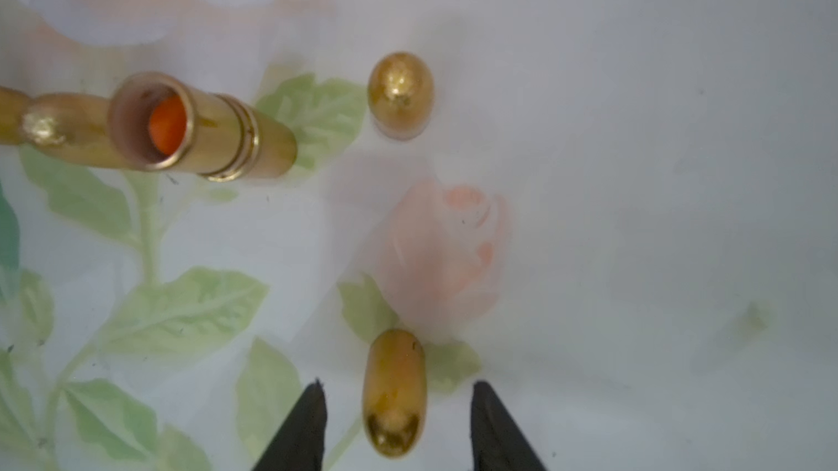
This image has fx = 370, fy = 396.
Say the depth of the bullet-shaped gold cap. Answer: approx. 9.9 centimetres
